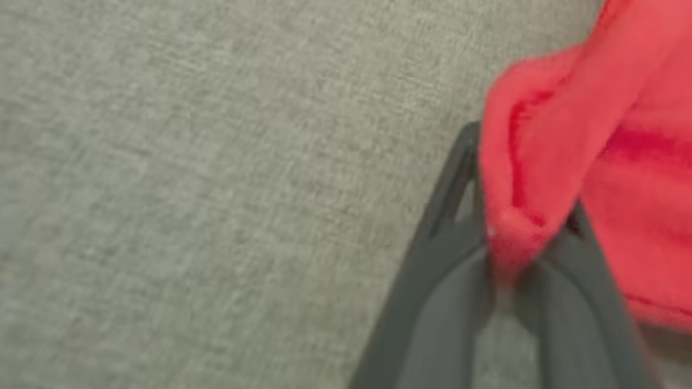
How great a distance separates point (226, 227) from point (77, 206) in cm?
2.3

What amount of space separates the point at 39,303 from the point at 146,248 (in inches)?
0.60

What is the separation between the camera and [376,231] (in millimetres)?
116

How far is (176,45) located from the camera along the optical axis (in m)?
0.133

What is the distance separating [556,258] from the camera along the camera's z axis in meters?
0.076

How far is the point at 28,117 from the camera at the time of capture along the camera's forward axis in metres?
0.120

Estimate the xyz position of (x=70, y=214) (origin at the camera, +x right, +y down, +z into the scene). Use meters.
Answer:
(-0.042, 0.002, 0.111)

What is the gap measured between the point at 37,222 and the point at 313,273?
42 millimetres

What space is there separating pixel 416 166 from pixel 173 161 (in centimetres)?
4.3

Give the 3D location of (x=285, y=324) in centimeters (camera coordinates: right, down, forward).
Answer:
(-0.9, 1.9, 10.5)

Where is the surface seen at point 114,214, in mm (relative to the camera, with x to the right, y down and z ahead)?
(-36, 3, 112)

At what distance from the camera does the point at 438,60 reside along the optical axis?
141 mm

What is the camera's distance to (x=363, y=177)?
121mm

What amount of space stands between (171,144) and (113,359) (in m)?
0.037

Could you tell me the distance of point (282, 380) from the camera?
101 mm

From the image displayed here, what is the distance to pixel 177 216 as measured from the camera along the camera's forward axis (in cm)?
11.3

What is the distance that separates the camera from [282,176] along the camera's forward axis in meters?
0.120
